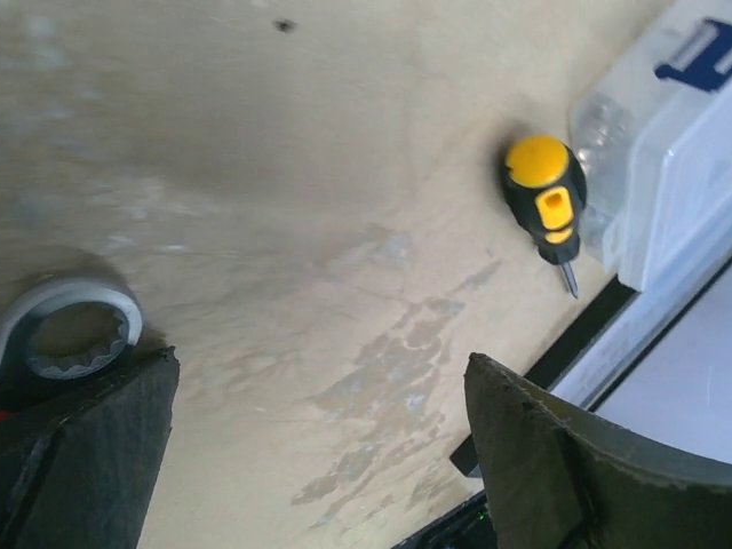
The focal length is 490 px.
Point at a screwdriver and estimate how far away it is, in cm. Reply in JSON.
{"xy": [543, 185], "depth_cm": 17.7}
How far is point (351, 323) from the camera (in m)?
0.200
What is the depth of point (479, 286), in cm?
25.3
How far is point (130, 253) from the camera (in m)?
0.121
